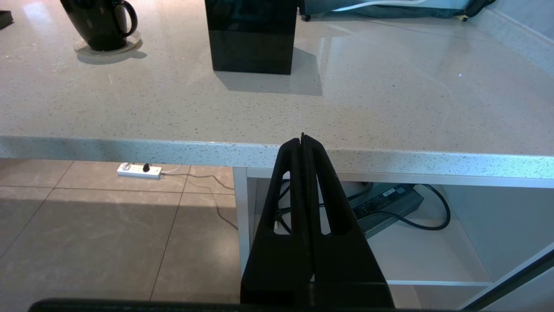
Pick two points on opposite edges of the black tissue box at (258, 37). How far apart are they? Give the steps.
True size ≈ 12.8 cm
Edge pixels: (209, 37), (294, 37)
Size in the image = 294 - 209 = 85 px
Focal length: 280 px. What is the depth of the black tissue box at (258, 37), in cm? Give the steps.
Depth = focal length * true size / size in the image = 280 * 12.8 / 85 = 42.2 cm
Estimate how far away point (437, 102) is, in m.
0.43
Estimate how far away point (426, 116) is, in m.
0.40
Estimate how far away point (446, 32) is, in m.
0.65
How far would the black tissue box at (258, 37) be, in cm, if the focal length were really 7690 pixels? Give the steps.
Depth = focal length * true size / size in the image = 7690 * 12.8 / 85 = 1158.0 cm
